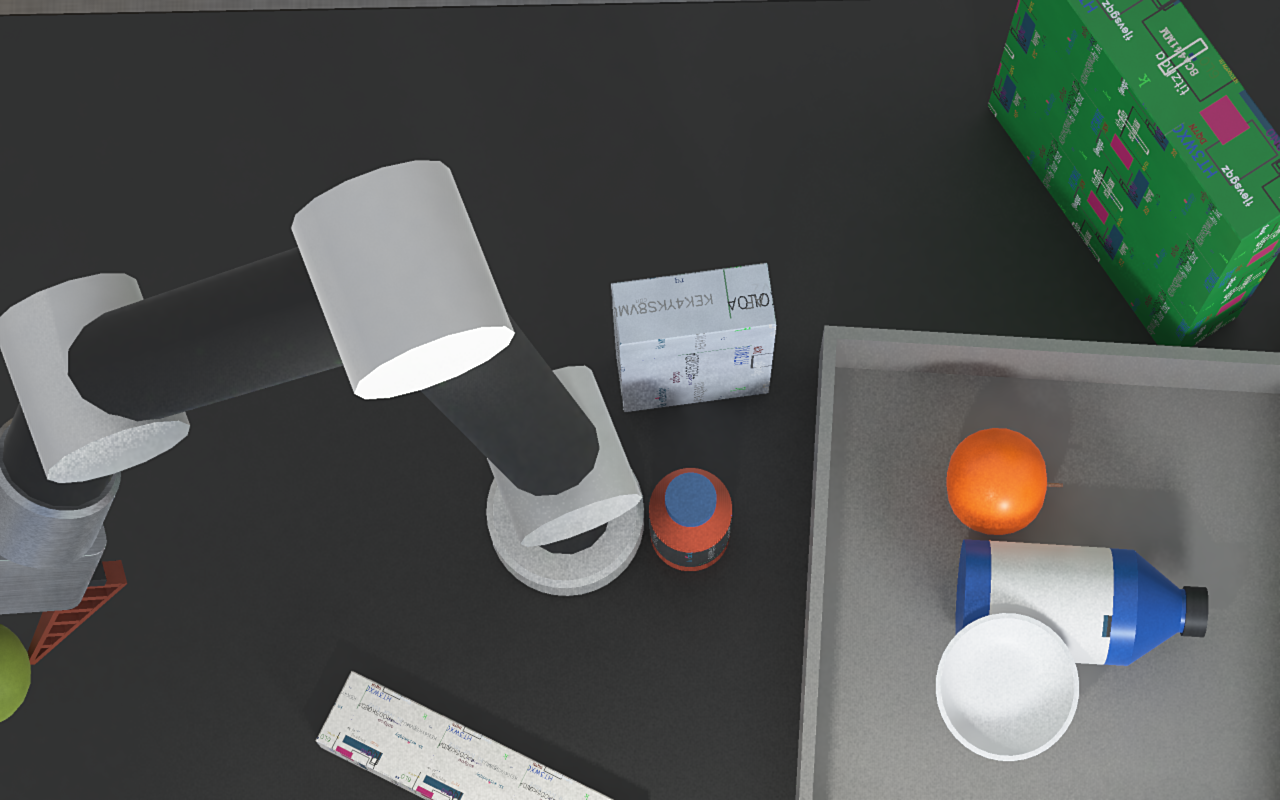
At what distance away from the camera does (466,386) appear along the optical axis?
1.552 m

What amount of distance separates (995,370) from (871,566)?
14.2 cm

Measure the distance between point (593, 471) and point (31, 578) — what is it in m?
0.318

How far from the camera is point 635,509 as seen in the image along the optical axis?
80.51 inches

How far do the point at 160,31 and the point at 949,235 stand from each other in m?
0.516

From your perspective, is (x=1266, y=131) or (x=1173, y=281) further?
(x=1173, y=281)

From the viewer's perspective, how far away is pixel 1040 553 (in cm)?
200.8

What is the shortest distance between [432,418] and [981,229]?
362 mm

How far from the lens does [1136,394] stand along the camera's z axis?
209.0cm

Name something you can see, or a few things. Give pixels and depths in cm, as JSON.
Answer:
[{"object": "bowl", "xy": [1007, 687], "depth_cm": 199.7}]

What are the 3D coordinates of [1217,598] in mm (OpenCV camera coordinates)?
(351, 121, 2061)

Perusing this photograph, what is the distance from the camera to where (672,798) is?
6.694ft

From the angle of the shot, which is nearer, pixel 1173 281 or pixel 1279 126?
pixel 1173 281

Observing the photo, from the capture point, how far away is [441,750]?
2014 mm

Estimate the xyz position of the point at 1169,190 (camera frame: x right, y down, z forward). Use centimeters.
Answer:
(29.5, -11.7, 189.3)

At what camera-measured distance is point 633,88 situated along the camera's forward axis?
214.1 cm

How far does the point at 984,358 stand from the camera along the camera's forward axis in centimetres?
205.0
